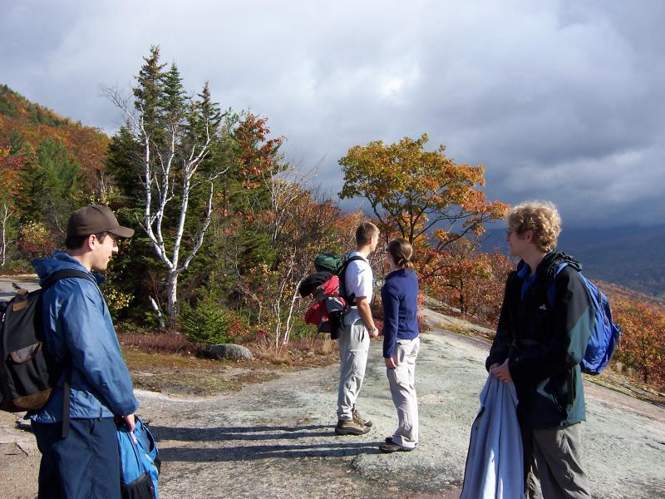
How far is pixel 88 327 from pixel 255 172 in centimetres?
2341

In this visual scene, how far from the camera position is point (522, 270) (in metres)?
2.88

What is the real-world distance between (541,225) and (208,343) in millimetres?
10554

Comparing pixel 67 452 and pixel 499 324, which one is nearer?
pixel 67 452

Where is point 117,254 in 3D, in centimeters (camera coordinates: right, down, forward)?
(-720, 18, 1689)

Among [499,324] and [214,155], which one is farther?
[214,155]

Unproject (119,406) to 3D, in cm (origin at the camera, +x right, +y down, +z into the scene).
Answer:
(-95, 70, 225)

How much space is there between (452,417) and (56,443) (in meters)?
4.95

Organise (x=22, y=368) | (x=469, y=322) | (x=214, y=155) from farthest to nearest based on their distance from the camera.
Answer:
1. (x=469, y=322)
2. (x=214, y=155)
3. (x=22, y=368)

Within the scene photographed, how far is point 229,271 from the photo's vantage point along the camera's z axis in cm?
1645

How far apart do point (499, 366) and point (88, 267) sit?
2200mm

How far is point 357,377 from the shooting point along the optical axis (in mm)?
4543

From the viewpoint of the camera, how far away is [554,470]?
2.57 m

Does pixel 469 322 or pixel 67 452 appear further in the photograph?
pixel 469 322

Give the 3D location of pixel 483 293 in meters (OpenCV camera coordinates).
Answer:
(8.30, 2.40, 27.73)

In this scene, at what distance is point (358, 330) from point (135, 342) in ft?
30.3

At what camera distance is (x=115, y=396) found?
2234mm

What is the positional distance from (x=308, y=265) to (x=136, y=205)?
23.6 feet

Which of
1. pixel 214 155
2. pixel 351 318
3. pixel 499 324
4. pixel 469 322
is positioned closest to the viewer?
pixel 499 324

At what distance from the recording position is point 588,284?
2539 millimetres

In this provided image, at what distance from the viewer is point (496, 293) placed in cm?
2795

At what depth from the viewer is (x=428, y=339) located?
13.2 m

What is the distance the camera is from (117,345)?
2355 millimetres
